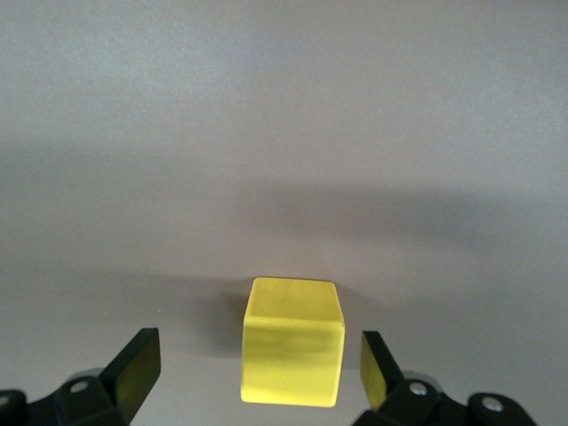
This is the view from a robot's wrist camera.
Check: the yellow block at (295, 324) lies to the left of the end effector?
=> No.
